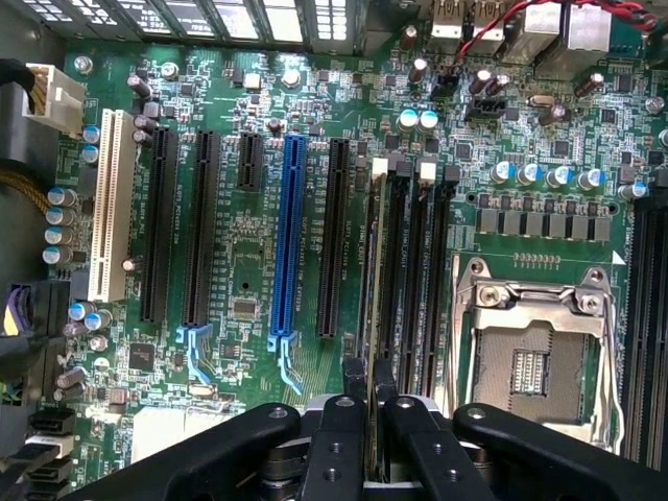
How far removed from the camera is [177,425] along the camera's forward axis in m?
0.187

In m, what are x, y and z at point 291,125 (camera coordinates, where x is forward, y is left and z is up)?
(0.193, 0.020, 0.061)

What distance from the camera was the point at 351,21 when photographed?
165mm

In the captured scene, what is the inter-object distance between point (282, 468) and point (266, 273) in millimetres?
106

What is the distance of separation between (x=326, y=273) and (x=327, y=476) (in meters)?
0.114

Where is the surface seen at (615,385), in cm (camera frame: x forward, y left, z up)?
(18.4, -12.8, -5.9)

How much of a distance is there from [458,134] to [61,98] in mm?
177

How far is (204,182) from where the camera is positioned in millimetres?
186

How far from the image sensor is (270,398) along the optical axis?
0.192 meters

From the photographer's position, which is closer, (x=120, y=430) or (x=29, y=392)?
(x=29, y=392)

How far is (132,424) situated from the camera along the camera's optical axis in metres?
0.194

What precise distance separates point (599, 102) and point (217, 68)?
0.592 ft

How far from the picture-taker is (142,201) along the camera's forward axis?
195 mm

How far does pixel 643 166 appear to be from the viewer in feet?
0.622

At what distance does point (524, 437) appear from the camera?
0.302 feet

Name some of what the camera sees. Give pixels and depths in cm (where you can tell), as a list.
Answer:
- motherboard [261, 302]: 19.3 cm
- CPU socket [532, 355]: 18.8 cm
- ram [376, 282]
